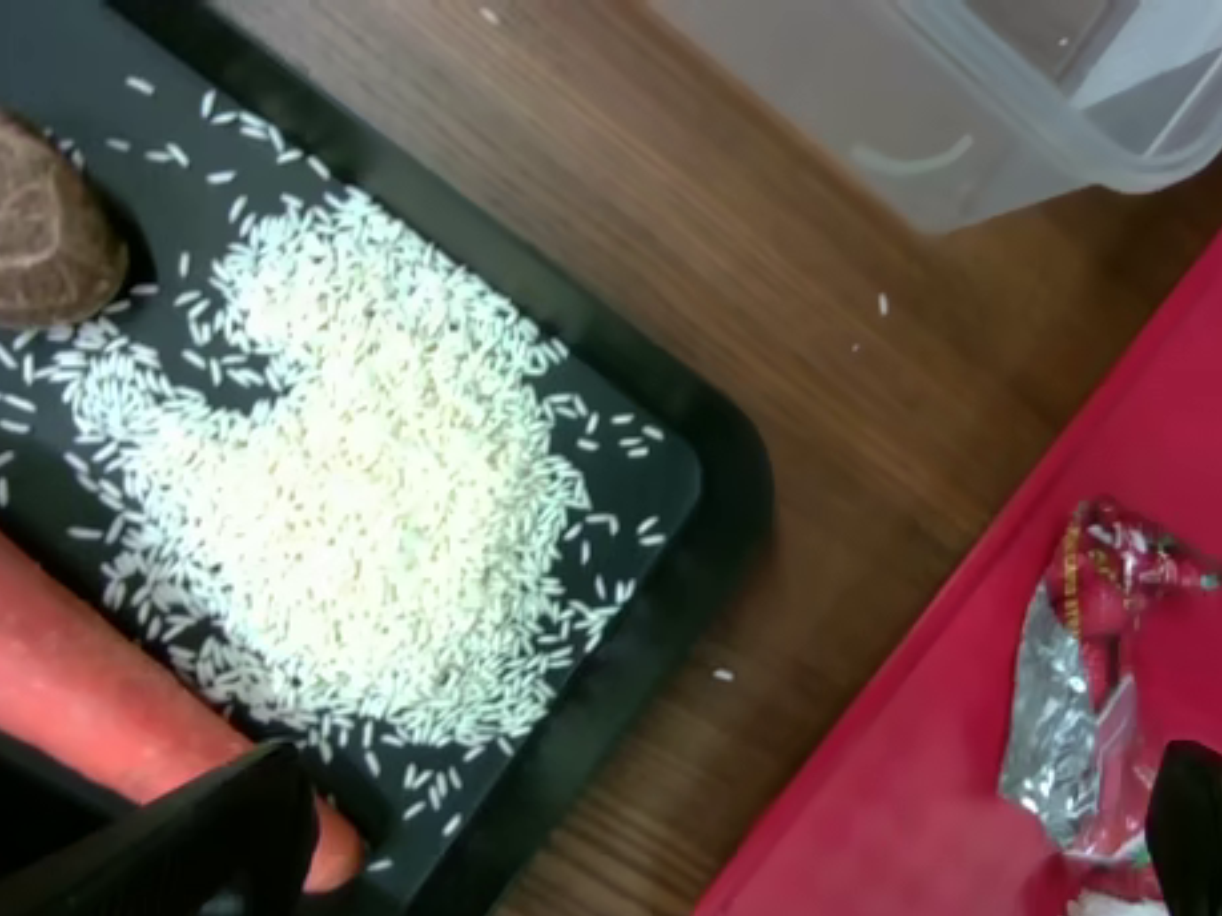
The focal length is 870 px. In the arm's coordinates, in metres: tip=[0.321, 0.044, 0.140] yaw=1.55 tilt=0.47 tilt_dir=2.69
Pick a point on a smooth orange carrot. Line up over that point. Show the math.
Smooth orange carrot: at (46, 664)
Spot straight below the gripper: (622, 586)
Offset right in the image ≈ -0.130 m
Offset up in the image ≈ -0.011 m
Image right, in the arm's axes = (cos(yaw), sin(yaw)) = (cos(1.55), sin(1.55)) = (0.021, 1.000)
Image up, in the arm's axes = (-sin(yaw), cos(yaw)) = (-1.000, 0.021)
Move = offset right × image right + offset up × image up = -0.130 × (0.021, 1.000) + (-0.011) × (-1.000, 0.021) = (0.008, -0.130) m
Goal = tip + move = (0.321, 0.044) + (0.008, -0.130) = (0.329, -0.086) m
Length of the move = √(0.008² + (-0.130)²) = 0.130 m
Lined up to begin with (within 0.02 m)? 0.130 ≥ 0.02, so no
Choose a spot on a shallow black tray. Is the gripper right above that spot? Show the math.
Shallow black tray: at (658, 454)
Spot straight below the gripper: (622, 586)
Offset right in the image ≈ 0.010 m
Offset up in the image ≈ 0.037 m
Image right, in the arm's axes = (cos(yaw), sin(yaw)) = (cos(1.55), sin(1.55)) = (0.021, 1.000)
Image up, in the arm's axes = (-sin(yaw), cos(yaw)) = (-1.000, 0.021)
Move = offset right × image right + offset up × image up = 0.010 × (0.021, 1.000) + 0.037 × (-1.000, 0.021) = (-0.037, 0.011) m
Goal = tip + move = (0.321, 0.044) + (-0.037, 0.011) = (0.284, 0.055) m
Length of the move = √((-0.037)² + 0.011²) = 0.039 m
Lined up (within 0.02 m)? 0.039 ≥ 0.02, so no
